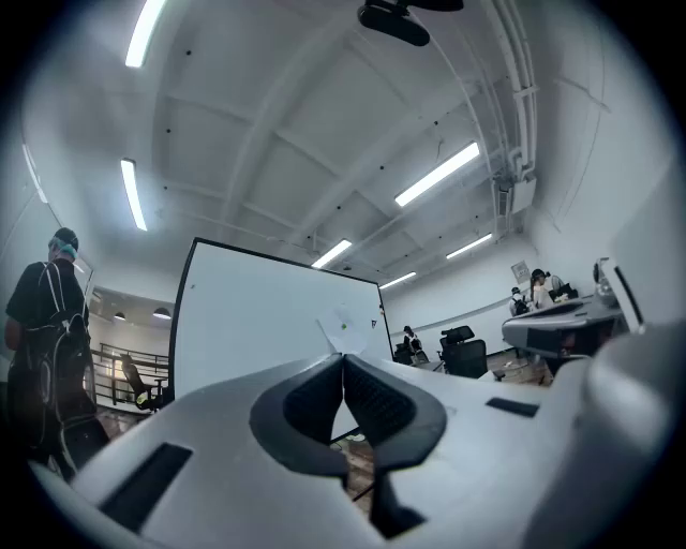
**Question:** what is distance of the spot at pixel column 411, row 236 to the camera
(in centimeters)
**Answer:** Its depth is about 388.8cm.

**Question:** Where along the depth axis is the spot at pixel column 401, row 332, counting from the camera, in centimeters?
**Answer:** Approximately 537.6cm.

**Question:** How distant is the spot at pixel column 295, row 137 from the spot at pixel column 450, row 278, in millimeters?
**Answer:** Estimated: 5416mm.

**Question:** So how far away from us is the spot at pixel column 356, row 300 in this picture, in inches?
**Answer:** It's roughly 42.8in from the lens.

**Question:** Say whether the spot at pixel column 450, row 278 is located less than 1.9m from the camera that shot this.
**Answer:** no

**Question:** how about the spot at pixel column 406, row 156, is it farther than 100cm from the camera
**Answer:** yes

